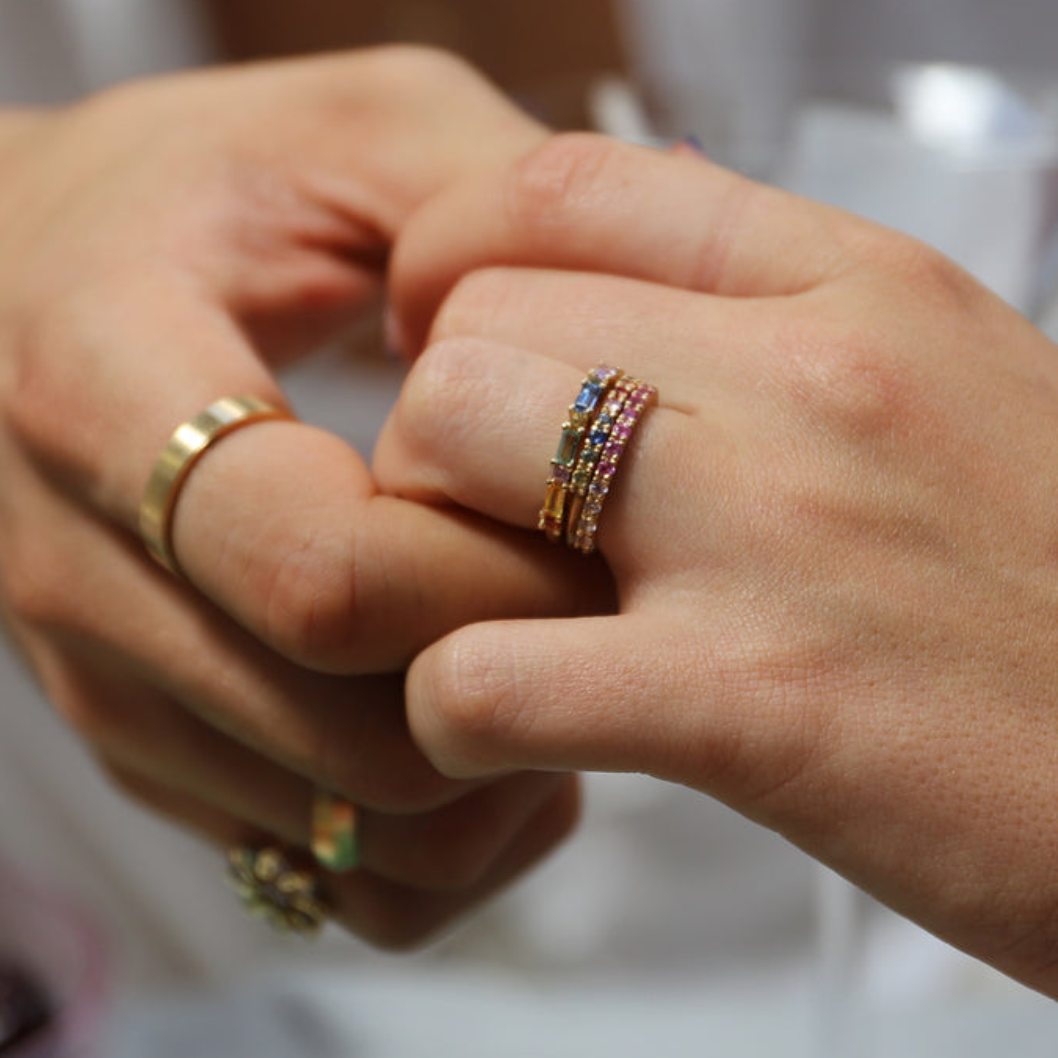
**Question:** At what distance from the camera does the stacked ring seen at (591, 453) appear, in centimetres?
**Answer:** 26.3 centimetres or so.

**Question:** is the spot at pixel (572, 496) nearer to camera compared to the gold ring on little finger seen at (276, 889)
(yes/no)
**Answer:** Yes

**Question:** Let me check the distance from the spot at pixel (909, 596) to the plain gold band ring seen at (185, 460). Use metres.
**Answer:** About 0.077 metres apart.

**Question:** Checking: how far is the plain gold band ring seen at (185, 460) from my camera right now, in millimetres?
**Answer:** The depth is 280 millimetres.

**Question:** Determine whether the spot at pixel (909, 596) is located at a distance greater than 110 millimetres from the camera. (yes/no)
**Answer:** Yes

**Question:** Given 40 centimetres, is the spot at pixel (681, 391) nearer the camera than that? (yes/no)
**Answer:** Yes

